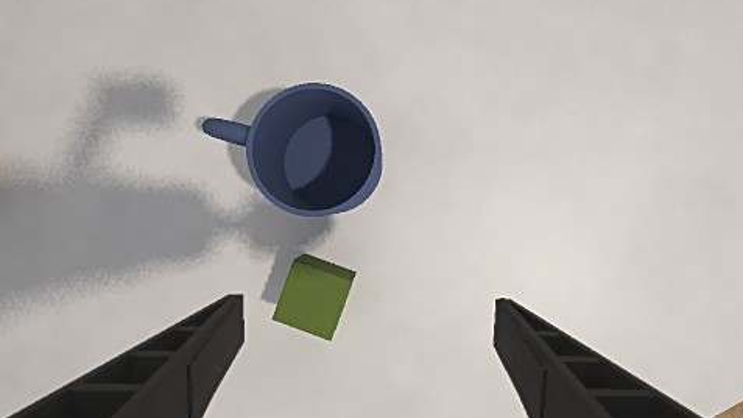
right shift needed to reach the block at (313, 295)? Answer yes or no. No.
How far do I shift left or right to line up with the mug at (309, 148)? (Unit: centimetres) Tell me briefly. Around 4.3 centimetres left.
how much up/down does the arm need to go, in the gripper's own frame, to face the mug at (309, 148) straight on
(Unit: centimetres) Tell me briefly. 3.8 centimetres up in the tool frame.
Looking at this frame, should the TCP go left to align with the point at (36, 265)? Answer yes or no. Yes.
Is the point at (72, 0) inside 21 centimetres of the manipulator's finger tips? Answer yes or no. No.
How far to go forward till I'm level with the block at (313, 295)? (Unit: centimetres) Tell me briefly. Around 12.6 centimetres forward.
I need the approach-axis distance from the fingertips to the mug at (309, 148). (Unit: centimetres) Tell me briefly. Something like 17.7 centimetres.
